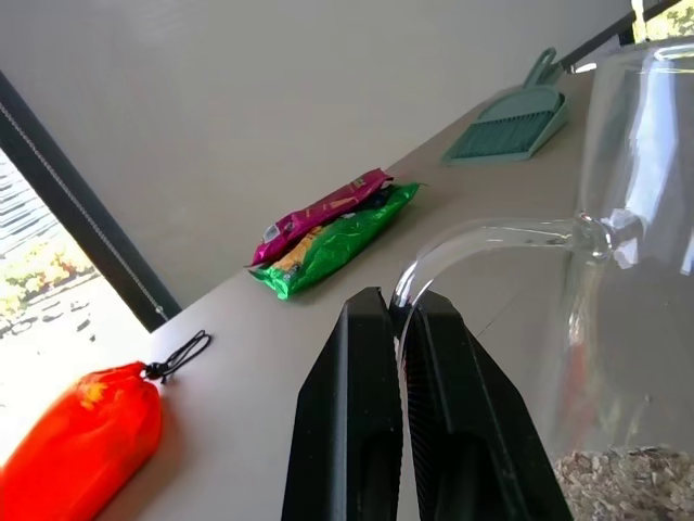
From this vantage point, how far off is the point at <241, 430>? Tell me briefly.
30.4 cm.

From this vantage point, how far off is the point at <38, 129>? Tell me briefly.
60.1 cm.

From this vantage point, how far off is the point at <9, 497>? Tell me briefly.
27.9 cm.

From this vantage point, how far off is the point at <367, 34>? Tell me briefly.
78.8 cm.

From this vantage point, how far off is the point at <217, 437>? Tell me briefly.
30.9 cm.

From this vantage point, how far off is the point at <129, 421>? Tell me briefly.
31.7 cm.

Give me the range from the camera to the point at <145, 274>. Answer in a sentence.
I'd say 69.6 cm.

What is the Euclidean distance between the point at <241, 430> and the point at <145, 274>? Tell me briefly.
roughly 47.8 cm

